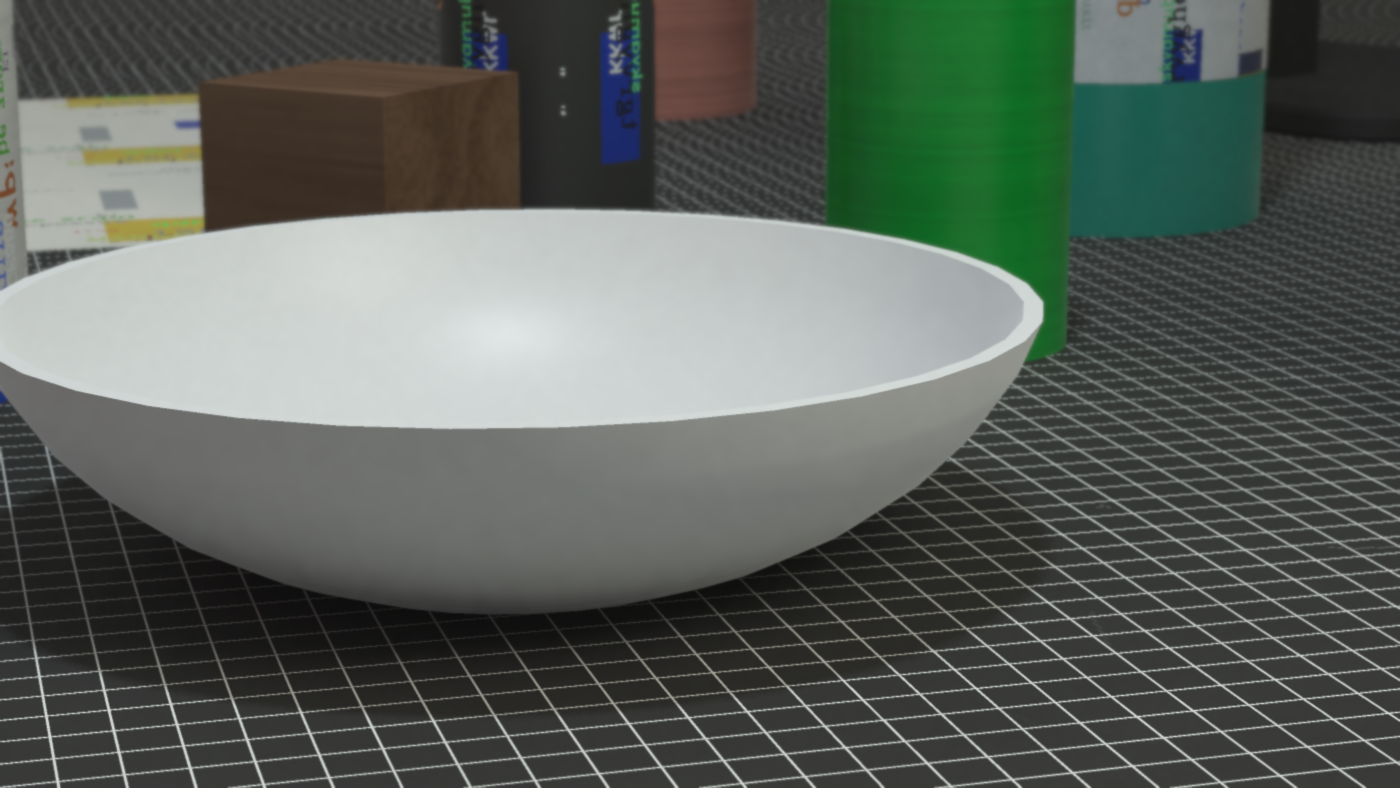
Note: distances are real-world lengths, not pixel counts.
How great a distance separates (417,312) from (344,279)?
0.01 meters

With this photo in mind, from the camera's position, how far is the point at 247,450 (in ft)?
1.21

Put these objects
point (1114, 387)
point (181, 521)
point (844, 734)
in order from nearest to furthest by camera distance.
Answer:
point (844, 734), point (181, 521), point (1114, 387)

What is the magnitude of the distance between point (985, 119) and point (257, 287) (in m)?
0.16

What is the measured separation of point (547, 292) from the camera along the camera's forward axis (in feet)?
1.70

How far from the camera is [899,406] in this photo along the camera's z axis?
0.39 m

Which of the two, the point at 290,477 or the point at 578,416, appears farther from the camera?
the point at 578,416

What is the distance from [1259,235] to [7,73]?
335mm

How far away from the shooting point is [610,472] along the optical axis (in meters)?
0.37

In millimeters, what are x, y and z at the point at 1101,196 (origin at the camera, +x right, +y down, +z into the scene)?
(104, -51, 719)

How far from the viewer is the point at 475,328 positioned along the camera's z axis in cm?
51.3

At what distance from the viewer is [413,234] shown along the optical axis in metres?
0.52

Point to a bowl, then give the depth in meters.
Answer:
(511, 357), 0.511 meters

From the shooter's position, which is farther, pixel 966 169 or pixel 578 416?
pixel 966 169

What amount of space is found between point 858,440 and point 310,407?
141 mm

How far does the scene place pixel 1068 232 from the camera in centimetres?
58.9

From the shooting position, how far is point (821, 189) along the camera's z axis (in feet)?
2.61

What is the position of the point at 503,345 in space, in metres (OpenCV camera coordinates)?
(-0.036, -0.009, 0.512)
